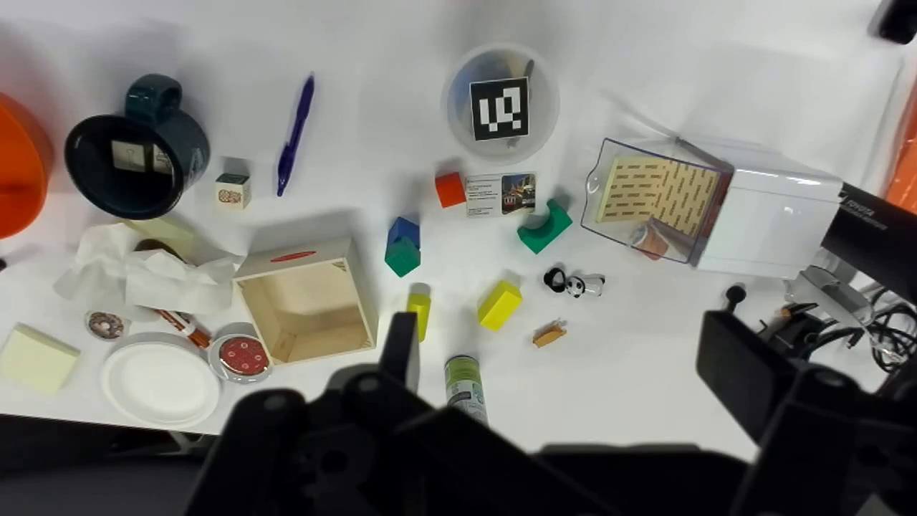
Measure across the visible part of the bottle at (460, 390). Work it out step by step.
Real size ~ 4.6 cm
Edge pixels: (446, 392), (482, 388)
Size in pixels = sqrt((482 - 446)**2 + (392 - 388)**2) = 36 px
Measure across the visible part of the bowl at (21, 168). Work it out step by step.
Real size ~ 12.4 cm
Edge pixels: (27, 109), (27, 227)
Size in pixels = 227 - 109 = 118 px
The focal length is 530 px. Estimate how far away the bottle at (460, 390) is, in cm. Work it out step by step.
Depth = focal length * real size / size in pixels = 530 * 4.6 / 36 = 67.7 cm
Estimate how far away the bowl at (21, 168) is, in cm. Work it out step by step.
Depth = focal length * real size / size in pixels = 530 * 12.4 / 118 = 55.7 cm
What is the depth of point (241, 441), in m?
0.096
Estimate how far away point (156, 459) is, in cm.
117.7
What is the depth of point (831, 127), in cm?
63.1
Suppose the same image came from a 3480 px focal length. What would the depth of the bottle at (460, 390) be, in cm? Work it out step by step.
Depth = focal length * real size / size in pixels = 3480 * 4.6 / 36 = 444.7 cm
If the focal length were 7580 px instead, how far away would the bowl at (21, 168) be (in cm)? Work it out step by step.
Depth = focal length * real size / size in pixels = 7580 * 12.4 / 118 = 796.5 cm
